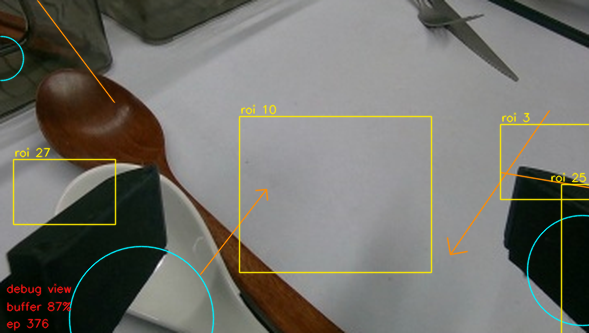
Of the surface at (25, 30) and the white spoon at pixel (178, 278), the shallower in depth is the white spoon at pixel (178, 278).
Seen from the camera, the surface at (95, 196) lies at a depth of 0.07 m.
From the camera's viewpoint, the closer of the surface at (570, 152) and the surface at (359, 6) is the surface at (570, 152).
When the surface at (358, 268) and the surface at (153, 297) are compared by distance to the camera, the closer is the surface at (153, 297).
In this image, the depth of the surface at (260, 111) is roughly 0.19 m.
